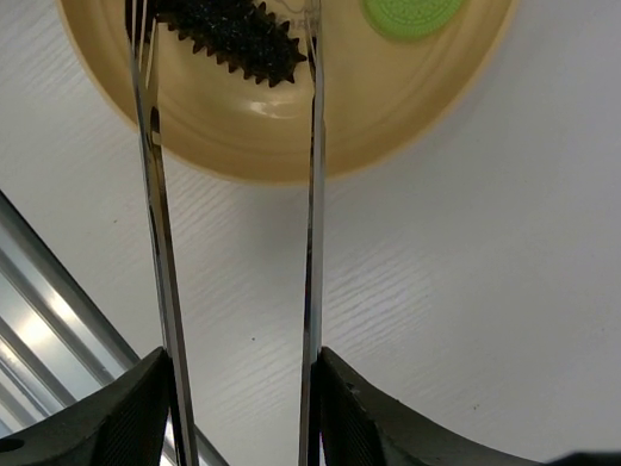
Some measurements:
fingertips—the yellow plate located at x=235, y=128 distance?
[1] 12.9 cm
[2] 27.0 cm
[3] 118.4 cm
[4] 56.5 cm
1
